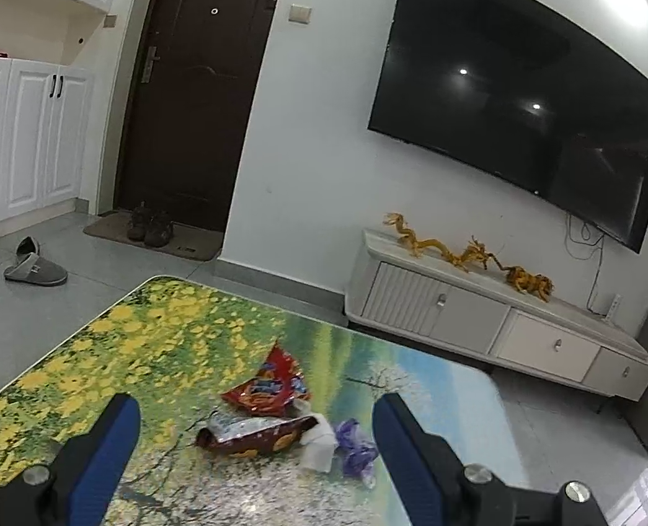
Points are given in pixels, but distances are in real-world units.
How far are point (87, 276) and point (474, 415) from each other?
60.08 inches

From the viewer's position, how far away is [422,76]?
136.4cm

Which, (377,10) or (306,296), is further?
(306,296)

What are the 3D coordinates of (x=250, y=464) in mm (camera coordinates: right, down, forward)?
(-60, 177, 298)

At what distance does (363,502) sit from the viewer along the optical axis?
0.955 ft

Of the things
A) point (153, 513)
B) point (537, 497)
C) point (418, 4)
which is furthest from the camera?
point (418, 4)

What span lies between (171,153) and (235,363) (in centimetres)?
211.1

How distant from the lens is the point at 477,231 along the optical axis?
160.7cm

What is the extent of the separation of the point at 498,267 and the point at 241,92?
1.676m

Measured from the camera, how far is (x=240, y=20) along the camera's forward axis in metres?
1.929

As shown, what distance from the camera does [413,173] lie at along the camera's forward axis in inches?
61.16

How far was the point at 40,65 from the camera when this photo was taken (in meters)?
1.333

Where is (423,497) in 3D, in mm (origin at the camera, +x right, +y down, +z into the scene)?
(26, 53, 75)

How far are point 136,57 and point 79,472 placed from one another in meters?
2.600

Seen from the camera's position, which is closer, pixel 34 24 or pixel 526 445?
pixel 526 445

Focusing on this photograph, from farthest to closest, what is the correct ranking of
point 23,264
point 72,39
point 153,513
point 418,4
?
point 72,39 → point 418,4 → point 23,264 → point 153,513

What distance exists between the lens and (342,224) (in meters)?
1.644

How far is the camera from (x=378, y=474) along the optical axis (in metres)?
0.329

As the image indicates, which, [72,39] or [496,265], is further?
[72,39]

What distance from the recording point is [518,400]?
145.7cm

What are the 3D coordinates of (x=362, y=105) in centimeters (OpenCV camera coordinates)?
(17.7, -65.0, 148.5)

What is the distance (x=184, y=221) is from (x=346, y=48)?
1.478 m

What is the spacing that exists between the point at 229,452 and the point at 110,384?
0.151m
